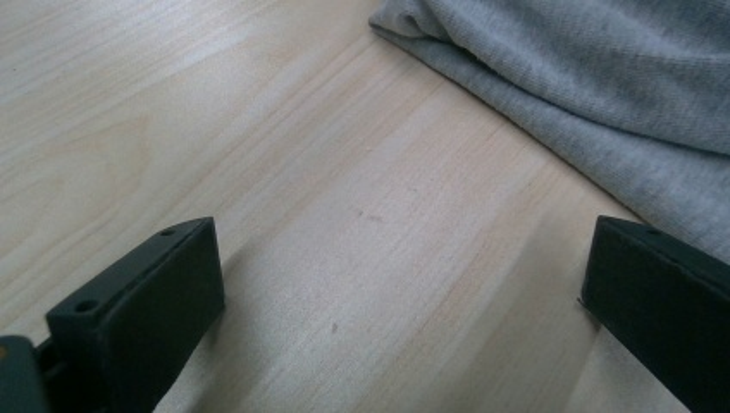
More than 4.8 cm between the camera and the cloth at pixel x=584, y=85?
Yes.
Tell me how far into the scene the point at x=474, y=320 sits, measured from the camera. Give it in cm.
Looking through the camera, the point at x=474, y=320 is about 9.6 cm away.
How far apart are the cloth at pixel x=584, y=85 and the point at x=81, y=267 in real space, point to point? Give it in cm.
Straight-line distance, the cloth at pixel x=584, y=85 to the point at x=81, y=267: 15.2 cm.
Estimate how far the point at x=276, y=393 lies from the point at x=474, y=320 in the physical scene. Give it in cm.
A string stretched from the point at x=474, y=320 to the point at x=276, y=393 would measure 5.2 cm.
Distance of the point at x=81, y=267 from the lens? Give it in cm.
Measured from the camera, the point at x=81, y=267 is 10.1 cm away.
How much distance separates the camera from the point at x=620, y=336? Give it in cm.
Measured from the camera, the point at x=620, y=336 is 7.6 cm away.
